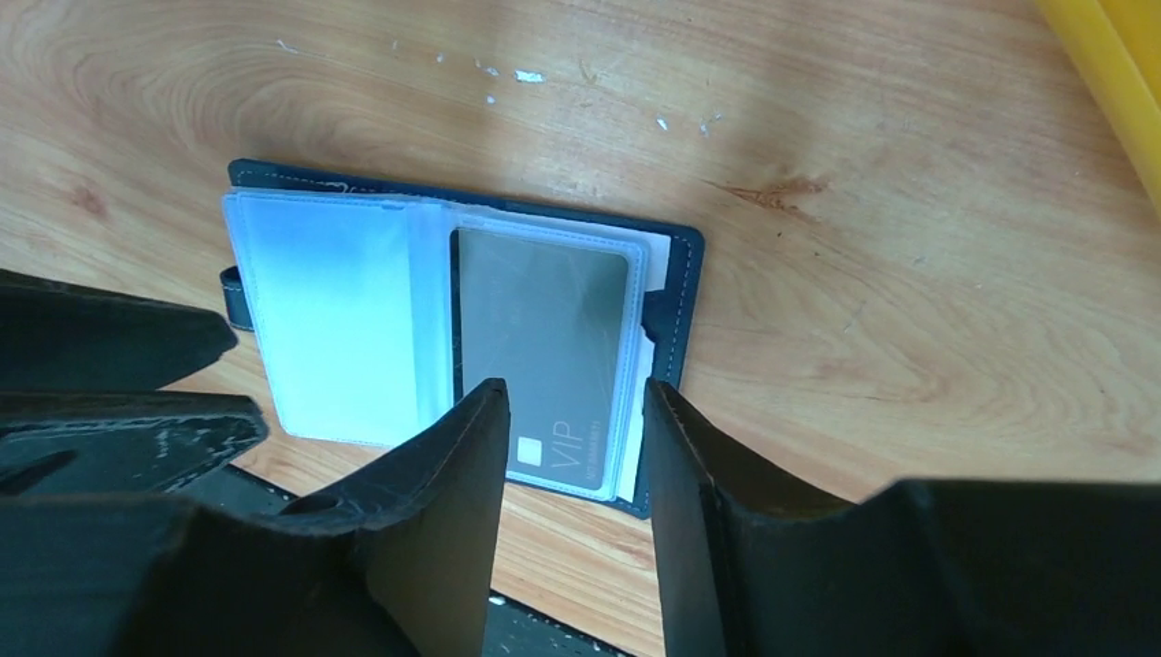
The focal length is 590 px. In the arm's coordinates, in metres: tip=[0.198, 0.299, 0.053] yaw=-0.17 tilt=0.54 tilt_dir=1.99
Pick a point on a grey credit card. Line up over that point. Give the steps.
Grey credit card: at (538, 290)
Where the gripper would land: (590, 341)
Offset right in the picture ~ -0.016 m
Offset up in the picture ~ 0.015 m
Picture right, in the arm's axes = (cos(yaw), sin(yaw)) = (cos(-0.17), sin(-0.17)) = (0.986, -0.169)
Picture up, in the arm's axes = (-sin(yaw), cos(yaw)) = (0.169, 0.986)
Move = offset right * picture right + offset up * picture up = -0.016 * (0.986, -0.169) + 0.015 * (0.169, 0.986) = (-0.013, 0.017) m
Goal = tip + move = (0.198, 0.299) + (-0.013, 0.017) = (0.185, 0.316) m
Length of the move = sqrt((-0.013)**2 + 0.017**2) = 0.021 m
Already lined up (within 0.02 m)? 0.021 >= 0.02, so no
